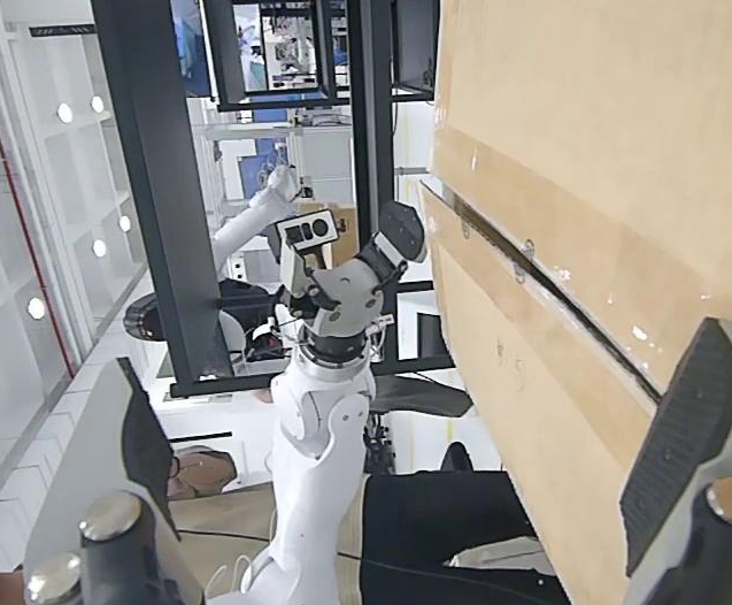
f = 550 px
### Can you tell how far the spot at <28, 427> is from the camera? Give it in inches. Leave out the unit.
205

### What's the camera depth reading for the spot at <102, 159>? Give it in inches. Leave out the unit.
227

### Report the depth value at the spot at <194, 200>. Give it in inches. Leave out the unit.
38

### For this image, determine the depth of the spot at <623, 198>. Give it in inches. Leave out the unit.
5

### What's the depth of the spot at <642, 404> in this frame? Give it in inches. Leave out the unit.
5

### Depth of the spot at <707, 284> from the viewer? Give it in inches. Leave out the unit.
4

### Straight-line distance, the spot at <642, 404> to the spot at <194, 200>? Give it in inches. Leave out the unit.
37

